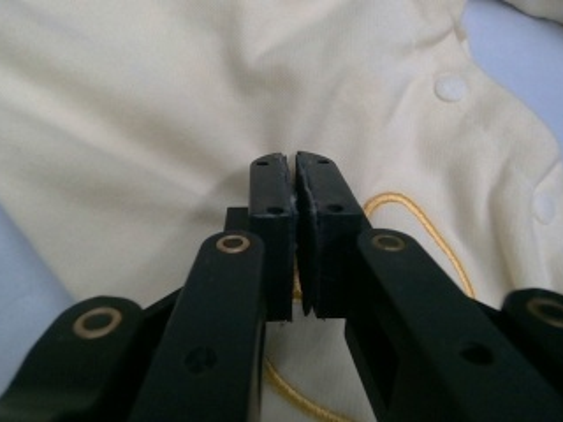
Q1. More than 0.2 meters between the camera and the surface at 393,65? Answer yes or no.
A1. no

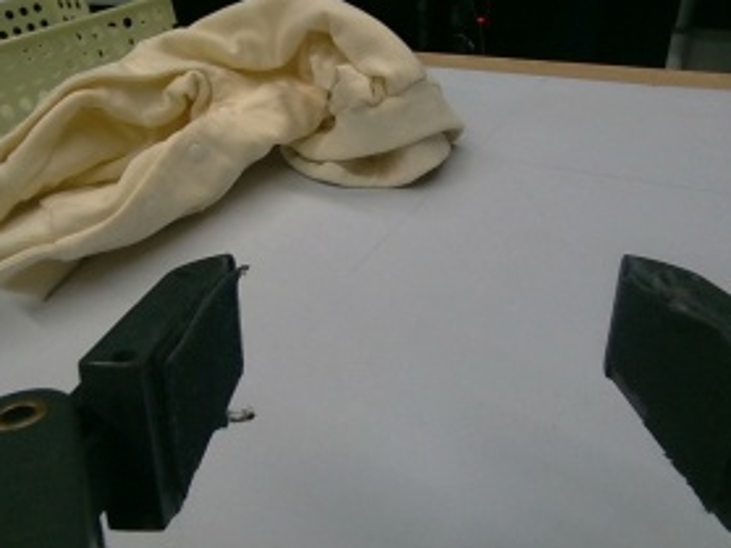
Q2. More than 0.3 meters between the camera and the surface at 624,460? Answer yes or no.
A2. no

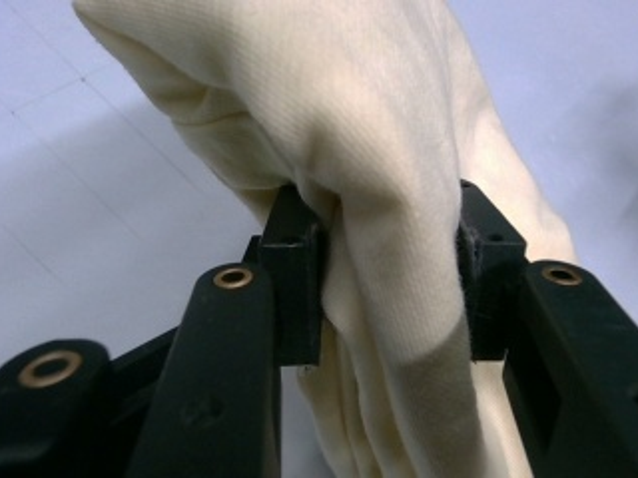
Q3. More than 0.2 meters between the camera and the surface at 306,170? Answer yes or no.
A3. no

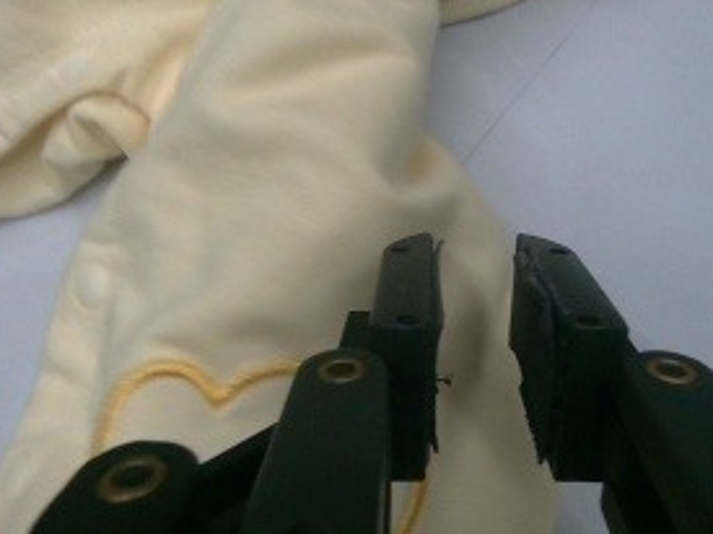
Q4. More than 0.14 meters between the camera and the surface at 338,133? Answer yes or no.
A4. no

